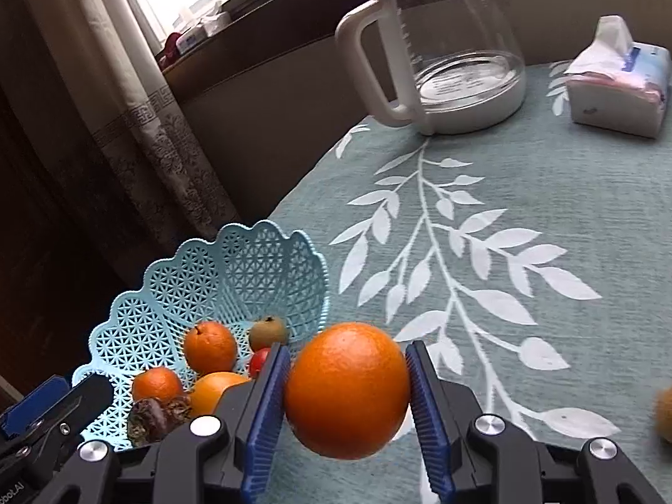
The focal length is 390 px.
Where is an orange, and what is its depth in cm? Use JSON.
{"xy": [349, 382], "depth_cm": 9.8}
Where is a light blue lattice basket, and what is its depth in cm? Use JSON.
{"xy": [251, 274], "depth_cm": 30.6}
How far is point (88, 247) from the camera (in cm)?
139.4
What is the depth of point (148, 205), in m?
1.02
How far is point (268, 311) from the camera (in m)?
0.29
